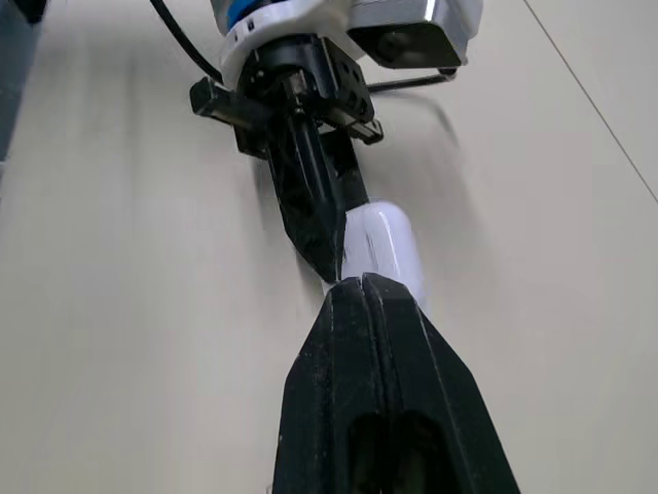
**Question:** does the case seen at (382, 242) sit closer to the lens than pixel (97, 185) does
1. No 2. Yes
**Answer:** 2. Yes

